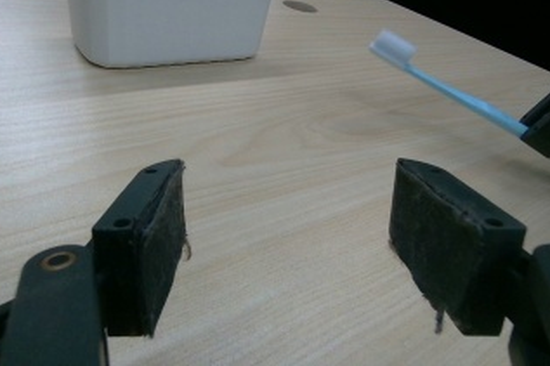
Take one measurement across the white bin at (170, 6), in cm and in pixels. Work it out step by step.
True size ~ 13.9 cm
Edge pixels: (70, 8), (266, 8)
Size in pixels = 266 - 70 = 196 px
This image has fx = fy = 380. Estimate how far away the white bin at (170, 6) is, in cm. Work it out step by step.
Depth = focal length * true size / size in pixels = 380 * 13.9 / 196 = 26.9 cm
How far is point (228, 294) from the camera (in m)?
0.141
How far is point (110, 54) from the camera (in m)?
0.250
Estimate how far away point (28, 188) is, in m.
0.160
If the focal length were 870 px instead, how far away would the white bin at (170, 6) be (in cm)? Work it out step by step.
Depth = focal length * true size / size in pixels = 870 * 13.9 / 196 = 61.7 cm
